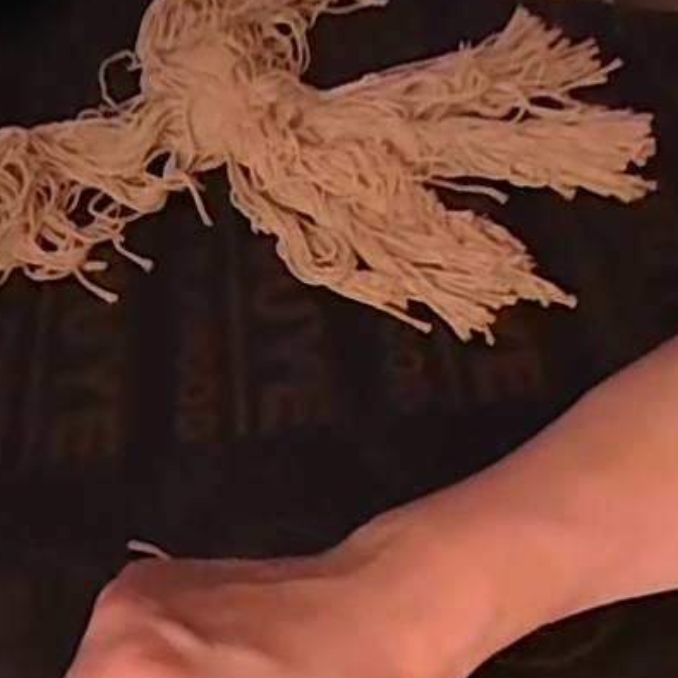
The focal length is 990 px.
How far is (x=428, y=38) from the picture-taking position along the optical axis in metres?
0.58

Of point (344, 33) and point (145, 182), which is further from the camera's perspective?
point (344, 33)

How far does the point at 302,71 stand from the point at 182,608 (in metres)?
0.36

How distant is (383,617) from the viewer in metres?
0.26

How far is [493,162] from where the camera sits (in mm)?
457

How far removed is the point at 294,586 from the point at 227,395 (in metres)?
0.13

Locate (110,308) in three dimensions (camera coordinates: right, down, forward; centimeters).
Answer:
(-9.8, -1.3, 42.5)

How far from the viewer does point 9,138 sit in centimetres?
48.0

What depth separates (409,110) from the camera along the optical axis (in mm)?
477

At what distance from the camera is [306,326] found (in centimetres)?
40.6

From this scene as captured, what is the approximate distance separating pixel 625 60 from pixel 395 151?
0.13 m

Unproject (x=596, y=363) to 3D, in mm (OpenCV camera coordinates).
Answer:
(98, 9, 385)

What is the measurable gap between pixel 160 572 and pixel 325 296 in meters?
0.17

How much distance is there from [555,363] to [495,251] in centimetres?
5.7

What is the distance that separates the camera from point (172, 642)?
0.24m

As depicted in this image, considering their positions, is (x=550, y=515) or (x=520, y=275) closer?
(x=550, y=515)

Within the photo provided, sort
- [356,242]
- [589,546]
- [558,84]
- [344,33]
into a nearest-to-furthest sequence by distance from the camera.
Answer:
[589,546] → [356,242] → [558,84] → [344,33]

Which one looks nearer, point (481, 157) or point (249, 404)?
point (249, 404)

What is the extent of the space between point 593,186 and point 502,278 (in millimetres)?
80

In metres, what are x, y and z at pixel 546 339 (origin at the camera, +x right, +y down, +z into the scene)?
(0.082, 0.000, 0.396)

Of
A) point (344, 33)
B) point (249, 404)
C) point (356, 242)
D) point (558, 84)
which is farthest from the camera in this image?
point (344, 33)

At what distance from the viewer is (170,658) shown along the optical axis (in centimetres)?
23.7

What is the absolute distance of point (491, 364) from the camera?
38.8cm
